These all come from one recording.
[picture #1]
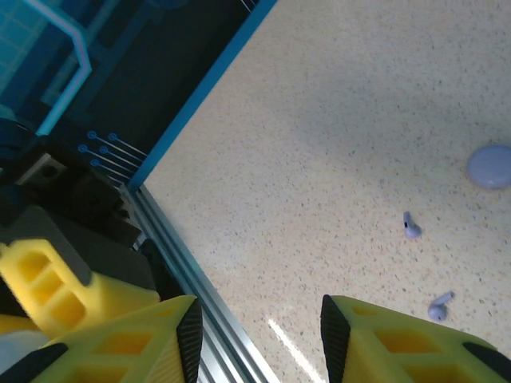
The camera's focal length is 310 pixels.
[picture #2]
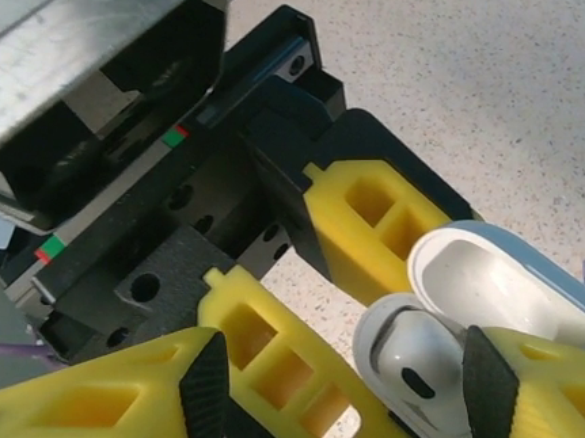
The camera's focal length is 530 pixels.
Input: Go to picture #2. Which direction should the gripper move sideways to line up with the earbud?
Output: Right.
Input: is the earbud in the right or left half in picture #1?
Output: Right.
